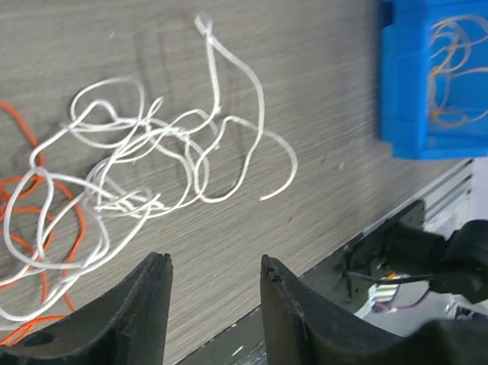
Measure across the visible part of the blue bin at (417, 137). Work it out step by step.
True size ≈ 14.8 cm
Opposite edges: (465, 3), (465, 157)
Size in the image = 157 − 3 = 154 px
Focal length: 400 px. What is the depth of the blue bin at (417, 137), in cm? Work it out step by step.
Distance from the camera = focal length × true size ÷ size in the image = 400 × 14.8 ÷ 154 = 38.4 cm
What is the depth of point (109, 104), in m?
0.25
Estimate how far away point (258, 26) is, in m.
0.31
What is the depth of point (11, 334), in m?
0.24
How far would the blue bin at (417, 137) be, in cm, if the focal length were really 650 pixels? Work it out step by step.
Distance from the camera = focal length × true size ÷ size in the image = 650 × 14.8 ÷ 154 = 62.5 cm
